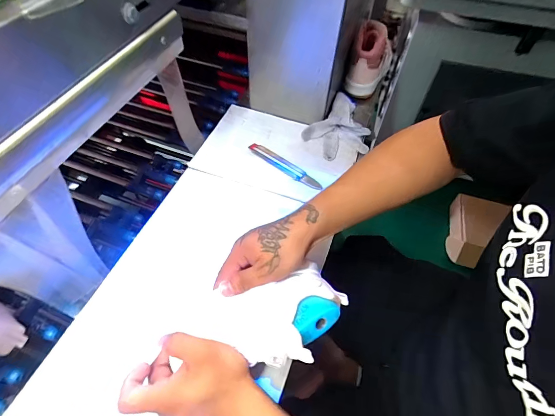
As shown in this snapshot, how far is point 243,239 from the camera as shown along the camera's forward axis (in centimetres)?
40.2

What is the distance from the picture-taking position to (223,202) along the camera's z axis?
1.915 ft

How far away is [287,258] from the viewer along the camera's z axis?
38.1cm

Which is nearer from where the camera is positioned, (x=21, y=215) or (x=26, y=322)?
(x=21, y=215)

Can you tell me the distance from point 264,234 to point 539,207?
269mm

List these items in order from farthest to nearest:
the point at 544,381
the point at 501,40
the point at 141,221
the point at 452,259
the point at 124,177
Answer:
the point at 452,259
the point at 501,40
the point at 124,177
the point at 141,221
the point at 544,381

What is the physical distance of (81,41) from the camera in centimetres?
53.9

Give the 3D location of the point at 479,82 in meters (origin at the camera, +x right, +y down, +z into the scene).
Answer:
(0.680, -0.426, 1.077)

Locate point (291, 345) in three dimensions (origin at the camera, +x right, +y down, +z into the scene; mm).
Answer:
(15, 149, 352)

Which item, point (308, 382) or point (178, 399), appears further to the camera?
point (308, 382)

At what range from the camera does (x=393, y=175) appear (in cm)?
39.7

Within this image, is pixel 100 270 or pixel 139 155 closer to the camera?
pixel 100 270

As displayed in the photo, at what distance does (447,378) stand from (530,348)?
0.477 feet

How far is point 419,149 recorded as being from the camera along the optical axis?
398mm

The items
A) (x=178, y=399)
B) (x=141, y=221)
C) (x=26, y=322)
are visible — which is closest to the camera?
(x=178, y=399)

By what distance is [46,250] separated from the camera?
39.0 centimetres

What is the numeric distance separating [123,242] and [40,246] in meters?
0.195

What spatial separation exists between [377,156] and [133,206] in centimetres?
46.0

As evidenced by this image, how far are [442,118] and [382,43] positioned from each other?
353mm

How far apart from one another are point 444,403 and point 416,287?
0.812ft

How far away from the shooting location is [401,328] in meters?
0.549

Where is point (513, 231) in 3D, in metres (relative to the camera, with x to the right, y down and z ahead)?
(0.222, 0.022, 0.304)

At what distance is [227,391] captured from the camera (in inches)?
12.95
